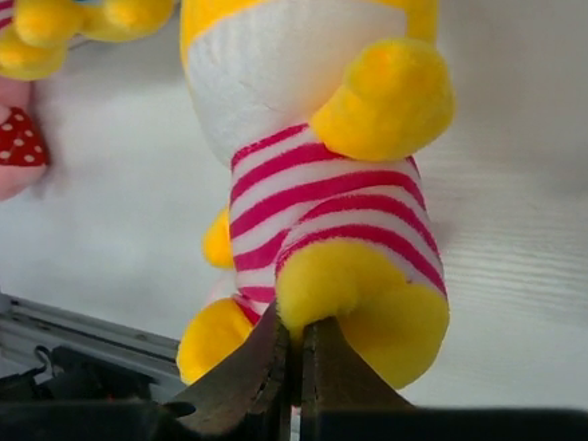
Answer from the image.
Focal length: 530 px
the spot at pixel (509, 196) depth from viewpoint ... 295 mm.
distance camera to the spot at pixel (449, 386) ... 345 mm.
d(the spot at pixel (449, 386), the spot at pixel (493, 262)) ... 95 mm.
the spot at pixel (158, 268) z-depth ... 533 mm.
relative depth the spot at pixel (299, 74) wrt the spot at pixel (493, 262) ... -154 mm.
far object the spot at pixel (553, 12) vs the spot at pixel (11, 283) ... The spot at pixel (11, 283).
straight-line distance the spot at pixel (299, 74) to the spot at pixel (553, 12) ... 181 mm.
